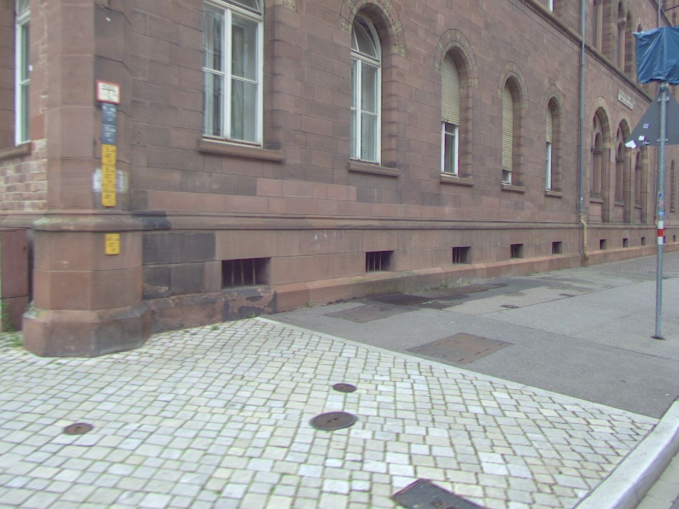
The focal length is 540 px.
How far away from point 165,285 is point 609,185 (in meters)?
20.4

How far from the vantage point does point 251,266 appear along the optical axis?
25.3ft

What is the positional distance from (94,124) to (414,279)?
672cm

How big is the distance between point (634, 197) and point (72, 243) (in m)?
25.3

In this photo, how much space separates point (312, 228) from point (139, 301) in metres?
3.18

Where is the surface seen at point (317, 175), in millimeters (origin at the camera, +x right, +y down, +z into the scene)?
(-352, -1194, 8433)

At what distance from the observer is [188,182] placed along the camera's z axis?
6.51 metres

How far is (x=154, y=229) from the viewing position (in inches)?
238

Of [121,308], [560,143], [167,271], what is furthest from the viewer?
[560,143]

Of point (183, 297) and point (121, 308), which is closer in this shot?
point (121, 308)

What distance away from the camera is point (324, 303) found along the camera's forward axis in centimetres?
830

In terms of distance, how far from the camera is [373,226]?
371 inches

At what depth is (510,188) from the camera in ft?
47.0

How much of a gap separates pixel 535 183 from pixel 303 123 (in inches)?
377

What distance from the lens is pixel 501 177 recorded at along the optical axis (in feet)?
45.4

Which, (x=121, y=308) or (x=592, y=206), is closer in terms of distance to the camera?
(x=121, y=308)

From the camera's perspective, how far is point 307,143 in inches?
323

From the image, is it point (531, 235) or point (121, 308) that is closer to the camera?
point (121, 308)

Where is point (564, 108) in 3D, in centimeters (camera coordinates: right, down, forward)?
(690, -437, 1741)

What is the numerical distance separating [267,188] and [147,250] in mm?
2161

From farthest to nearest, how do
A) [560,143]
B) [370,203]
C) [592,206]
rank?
1. [592,206]
2. [560,143]
3. [370,203]

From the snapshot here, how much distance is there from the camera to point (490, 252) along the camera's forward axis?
13256mm

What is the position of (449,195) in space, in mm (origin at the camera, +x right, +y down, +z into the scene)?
(2321, -1220, 11835)
